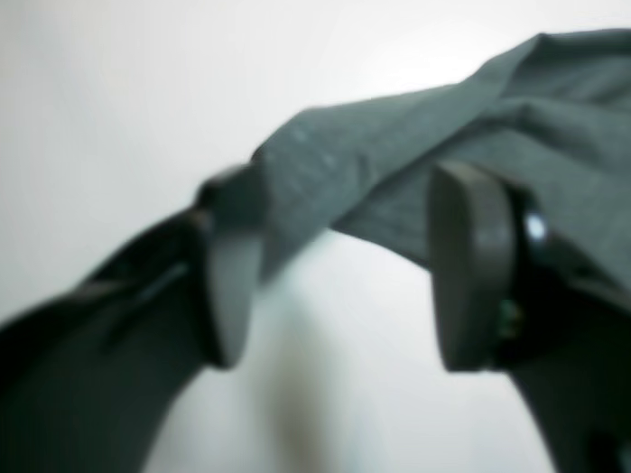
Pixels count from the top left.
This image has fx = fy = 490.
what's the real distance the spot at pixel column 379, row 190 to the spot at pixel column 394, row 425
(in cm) 9.9 cm
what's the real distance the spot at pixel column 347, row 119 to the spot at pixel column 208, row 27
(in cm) 8.1 cm
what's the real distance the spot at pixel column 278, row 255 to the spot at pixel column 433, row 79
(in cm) 10.5 cm
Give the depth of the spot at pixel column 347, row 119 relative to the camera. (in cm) 20.8 cm
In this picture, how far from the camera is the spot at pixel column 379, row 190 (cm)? 20.9 cm
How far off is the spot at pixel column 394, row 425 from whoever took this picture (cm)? 20.3 cm
